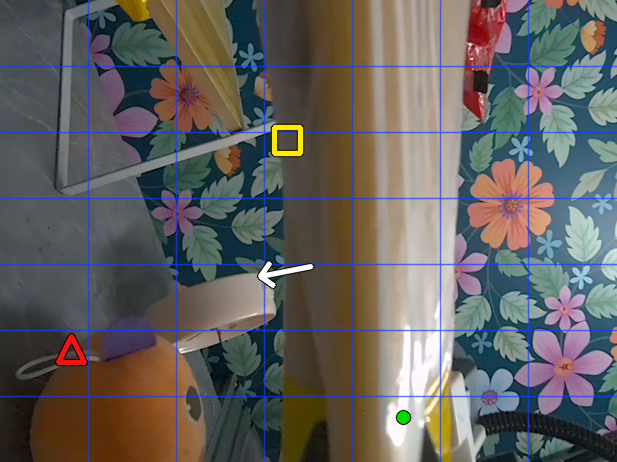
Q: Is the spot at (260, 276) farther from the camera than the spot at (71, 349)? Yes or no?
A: Yes.
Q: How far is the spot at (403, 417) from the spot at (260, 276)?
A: About 429 mm.
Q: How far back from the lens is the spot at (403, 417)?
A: About 68 mm.
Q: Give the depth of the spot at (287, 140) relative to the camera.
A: About 64 mm.
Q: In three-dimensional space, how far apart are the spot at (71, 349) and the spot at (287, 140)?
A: About 395 mm.
